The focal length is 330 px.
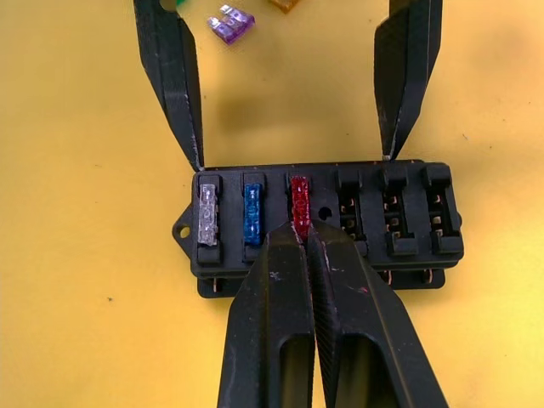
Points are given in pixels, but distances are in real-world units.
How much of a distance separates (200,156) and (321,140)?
0.056 meters

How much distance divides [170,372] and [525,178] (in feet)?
0.541

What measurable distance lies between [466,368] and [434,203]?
6.3cm

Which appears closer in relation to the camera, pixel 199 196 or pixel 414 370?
pixel 414 370

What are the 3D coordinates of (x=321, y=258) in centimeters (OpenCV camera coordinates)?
(1.1, 1.2, 7.4)

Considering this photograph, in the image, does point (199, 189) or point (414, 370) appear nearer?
point (414, 370)

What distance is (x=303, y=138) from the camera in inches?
5.88

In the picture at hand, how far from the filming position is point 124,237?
137 millimetres

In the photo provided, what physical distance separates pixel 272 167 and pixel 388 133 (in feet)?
0.151

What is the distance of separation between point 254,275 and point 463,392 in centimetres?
10.2

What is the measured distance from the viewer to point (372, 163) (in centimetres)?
11.9

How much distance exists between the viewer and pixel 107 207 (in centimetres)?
14.1

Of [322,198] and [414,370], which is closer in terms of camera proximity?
[414,370]

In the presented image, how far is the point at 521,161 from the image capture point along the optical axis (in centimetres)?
14.3

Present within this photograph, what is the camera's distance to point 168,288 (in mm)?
132

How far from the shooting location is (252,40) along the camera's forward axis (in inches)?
6.51

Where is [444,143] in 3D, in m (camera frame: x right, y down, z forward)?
(0.076, -0.026, 0.145)

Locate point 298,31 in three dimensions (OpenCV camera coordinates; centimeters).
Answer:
(1.4, -8.6, 16.6)

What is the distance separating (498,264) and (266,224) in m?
0.095

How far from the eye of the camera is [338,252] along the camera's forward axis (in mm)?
75

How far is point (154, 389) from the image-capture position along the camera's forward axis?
0.401ft
